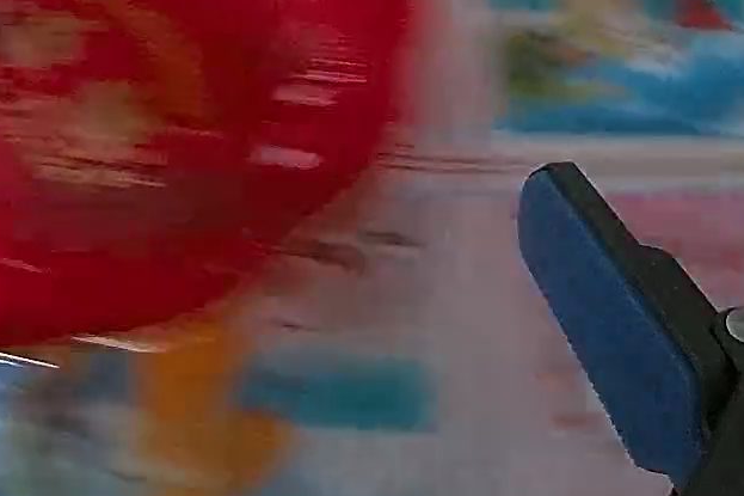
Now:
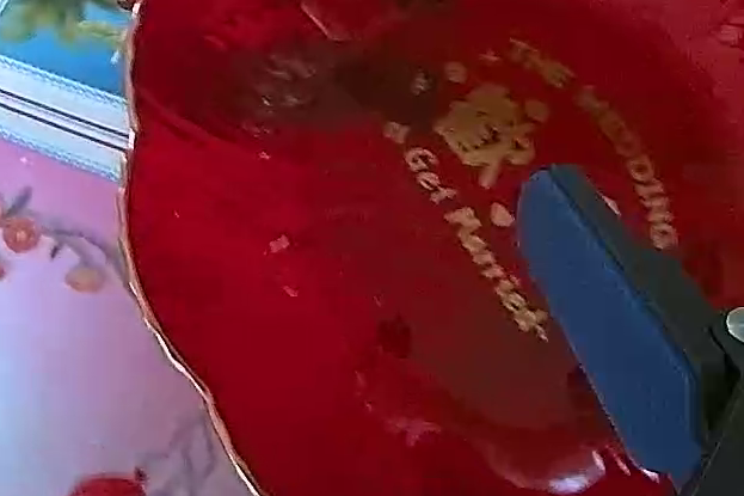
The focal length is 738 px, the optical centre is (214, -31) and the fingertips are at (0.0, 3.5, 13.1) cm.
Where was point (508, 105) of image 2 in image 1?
[64, 24]
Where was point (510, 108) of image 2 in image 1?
[67, 26]
